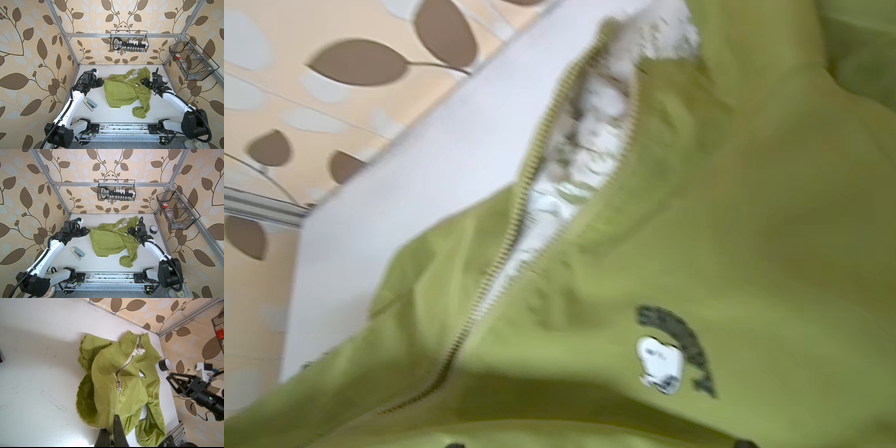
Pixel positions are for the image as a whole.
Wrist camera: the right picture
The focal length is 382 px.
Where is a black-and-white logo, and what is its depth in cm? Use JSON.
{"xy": [659, 365], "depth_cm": 20.6}
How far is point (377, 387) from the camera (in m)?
0.298
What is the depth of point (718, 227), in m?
0.189
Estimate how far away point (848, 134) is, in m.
0.173
